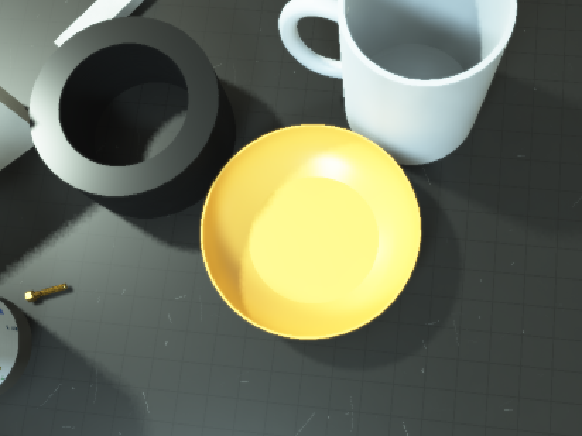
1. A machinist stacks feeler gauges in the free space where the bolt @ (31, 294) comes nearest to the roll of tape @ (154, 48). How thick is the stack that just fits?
5.2 cm
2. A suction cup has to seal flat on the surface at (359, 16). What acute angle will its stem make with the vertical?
90°
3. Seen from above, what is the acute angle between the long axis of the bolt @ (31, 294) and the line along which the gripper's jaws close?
15°
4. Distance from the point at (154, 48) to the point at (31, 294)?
16.6 cm
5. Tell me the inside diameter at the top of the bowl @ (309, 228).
12.2 cm
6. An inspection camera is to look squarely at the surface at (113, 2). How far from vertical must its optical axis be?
0°
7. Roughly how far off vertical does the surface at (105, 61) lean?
0°
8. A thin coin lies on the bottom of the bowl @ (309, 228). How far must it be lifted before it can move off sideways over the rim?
2.7 cm
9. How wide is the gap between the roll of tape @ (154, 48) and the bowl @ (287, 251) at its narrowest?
1.0 cm
